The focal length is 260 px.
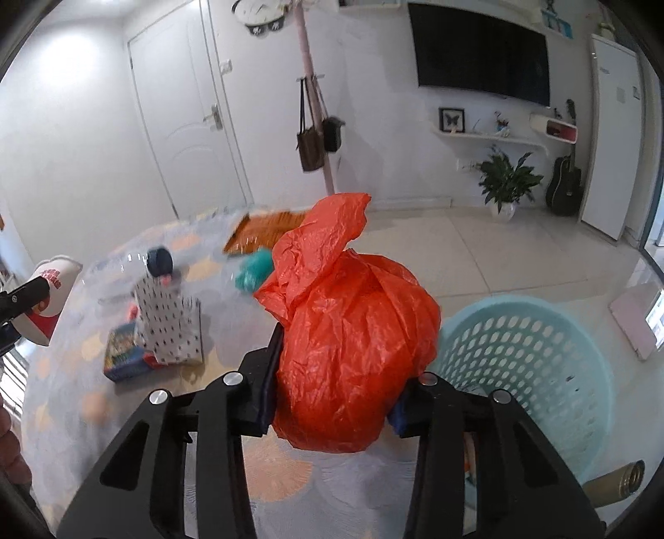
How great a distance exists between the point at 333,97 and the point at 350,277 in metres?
1.660

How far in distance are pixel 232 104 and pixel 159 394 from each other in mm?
1892

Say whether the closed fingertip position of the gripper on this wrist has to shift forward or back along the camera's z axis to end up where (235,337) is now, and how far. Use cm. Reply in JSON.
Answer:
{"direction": "forward", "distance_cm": 7.4}

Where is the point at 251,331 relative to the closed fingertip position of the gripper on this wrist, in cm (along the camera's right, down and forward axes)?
(-6.9, 1.6, 7.8)

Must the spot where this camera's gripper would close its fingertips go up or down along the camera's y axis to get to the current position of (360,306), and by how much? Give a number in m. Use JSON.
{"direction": "up", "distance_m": 0.023}

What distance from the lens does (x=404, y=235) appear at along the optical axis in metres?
1.541

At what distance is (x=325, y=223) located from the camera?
0.125 m

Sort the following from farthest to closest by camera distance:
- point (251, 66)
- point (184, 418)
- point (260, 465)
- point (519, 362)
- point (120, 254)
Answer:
point (251, 66) → point (120, 254) → point (519, 362) → point (260, 465) → point (184, 418)

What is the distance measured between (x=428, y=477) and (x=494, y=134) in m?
1.945

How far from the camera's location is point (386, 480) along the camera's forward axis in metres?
0.112

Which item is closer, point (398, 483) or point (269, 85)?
point (398, 483)

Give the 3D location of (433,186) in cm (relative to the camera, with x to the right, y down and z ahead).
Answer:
(72.9, -59.9, 166.8)

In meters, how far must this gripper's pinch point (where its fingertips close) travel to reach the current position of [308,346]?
0.044

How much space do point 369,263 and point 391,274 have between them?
0.014 metres

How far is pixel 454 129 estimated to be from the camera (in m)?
1.358

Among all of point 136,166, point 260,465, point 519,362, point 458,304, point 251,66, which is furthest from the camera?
point 136,166

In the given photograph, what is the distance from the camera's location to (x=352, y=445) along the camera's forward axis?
0.275 feet

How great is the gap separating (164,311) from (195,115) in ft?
6.335

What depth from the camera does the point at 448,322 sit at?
266mm

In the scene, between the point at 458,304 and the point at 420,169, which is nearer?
the point at 458,304

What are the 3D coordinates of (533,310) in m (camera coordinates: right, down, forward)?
(0.267, 0.054, 0.258)

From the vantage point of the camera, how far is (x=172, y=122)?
57.63 inches

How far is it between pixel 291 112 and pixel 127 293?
1.568 metres

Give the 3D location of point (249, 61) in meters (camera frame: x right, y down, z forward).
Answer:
(-0.538, -1.369, 1.192)

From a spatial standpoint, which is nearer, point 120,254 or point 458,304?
point 120,254

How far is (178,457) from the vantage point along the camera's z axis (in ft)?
0.169

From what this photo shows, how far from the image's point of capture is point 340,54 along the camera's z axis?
3.800 ft
